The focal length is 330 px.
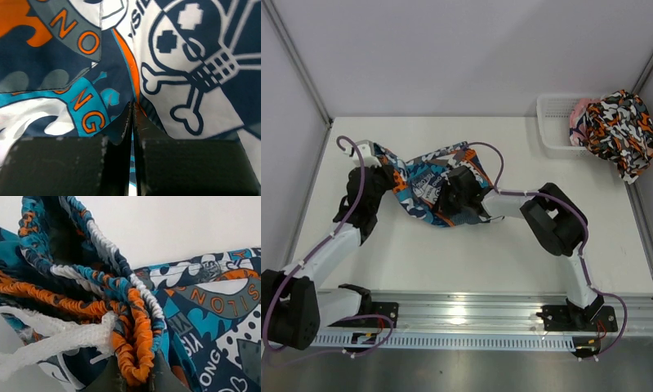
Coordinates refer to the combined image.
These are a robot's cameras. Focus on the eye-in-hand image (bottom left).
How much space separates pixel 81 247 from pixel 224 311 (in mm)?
274

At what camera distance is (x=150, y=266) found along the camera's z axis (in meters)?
0.417

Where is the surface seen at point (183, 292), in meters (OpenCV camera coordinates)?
(0.062, -0.003, 0.410)

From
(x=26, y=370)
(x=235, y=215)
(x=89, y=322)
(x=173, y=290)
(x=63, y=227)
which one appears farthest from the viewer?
(x=235, y=215)

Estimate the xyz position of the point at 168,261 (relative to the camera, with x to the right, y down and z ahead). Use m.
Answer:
(0.047, -0.042, 0.435)

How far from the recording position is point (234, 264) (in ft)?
1.500

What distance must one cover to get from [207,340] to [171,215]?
0.189m

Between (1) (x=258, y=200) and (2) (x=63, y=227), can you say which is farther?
(1) (x=258, y=200)

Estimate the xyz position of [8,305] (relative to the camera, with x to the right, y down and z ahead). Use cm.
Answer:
(-6.1, 0.5, 17.0)

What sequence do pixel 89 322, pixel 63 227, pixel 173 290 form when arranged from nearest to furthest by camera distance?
pixel 89 322
pixel 63 227
pixel 173 290

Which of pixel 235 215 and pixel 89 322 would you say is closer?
pixel 89 322

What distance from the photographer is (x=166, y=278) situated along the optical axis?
0.415 metres

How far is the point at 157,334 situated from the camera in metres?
0.134

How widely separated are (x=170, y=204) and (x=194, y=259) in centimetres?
9.7

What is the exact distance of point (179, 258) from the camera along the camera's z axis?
1.456 feet

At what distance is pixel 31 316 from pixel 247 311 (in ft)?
1.063

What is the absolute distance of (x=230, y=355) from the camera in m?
0.383

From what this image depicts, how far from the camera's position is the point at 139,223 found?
0.453 metres

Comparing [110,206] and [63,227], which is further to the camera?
[110,206]

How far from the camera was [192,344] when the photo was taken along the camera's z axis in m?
0.375

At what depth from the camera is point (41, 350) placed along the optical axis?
146 mm

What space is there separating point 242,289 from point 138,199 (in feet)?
0.608

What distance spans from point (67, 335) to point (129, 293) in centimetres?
3.1
